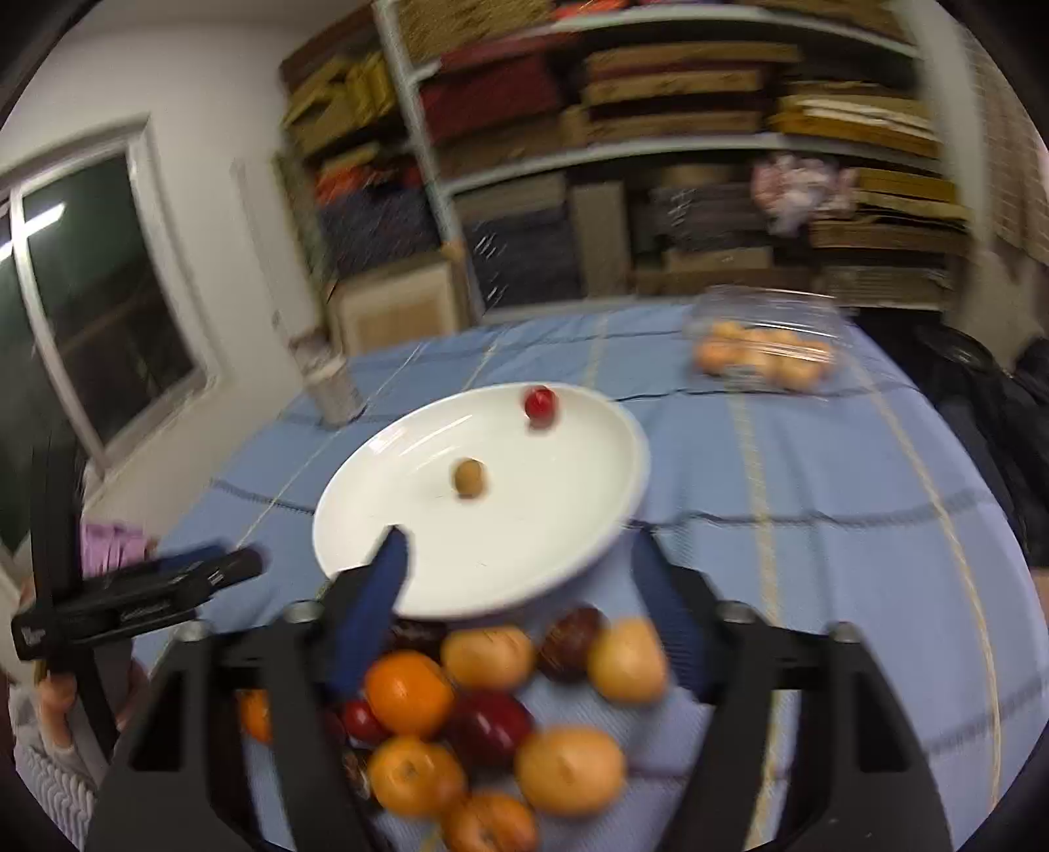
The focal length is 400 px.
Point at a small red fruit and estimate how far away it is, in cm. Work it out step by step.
Pixel: (539, 402)
Edge pixels: (540, 386), (540, 429)
Size in the image = 429 - 386 = 43 px
True size ≈ 3.9 cm
Distance from the camera = focal length · true size / size in the image = 400 · 3.9 / 43 = 36.3 cm
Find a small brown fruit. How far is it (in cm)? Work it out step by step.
Pixel: (469, 477)
Edge pixels: (469, 459), (469, 499)
Size in the image = 499 - 459 = 40 px
True size ≈ 3.2 cm
Distance from the camera = focal length · true size / size in the image = 400 · 3.2 / 40 = 32.0 cm
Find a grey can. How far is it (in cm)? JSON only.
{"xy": [333, 387], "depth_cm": 48.0}
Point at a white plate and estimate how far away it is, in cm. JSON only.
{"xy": [564, 525], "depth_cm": 26.7}
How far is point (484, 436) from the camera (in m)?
0.382
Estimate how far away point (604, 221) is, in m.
1.169
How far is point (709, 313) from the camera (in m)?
0.371
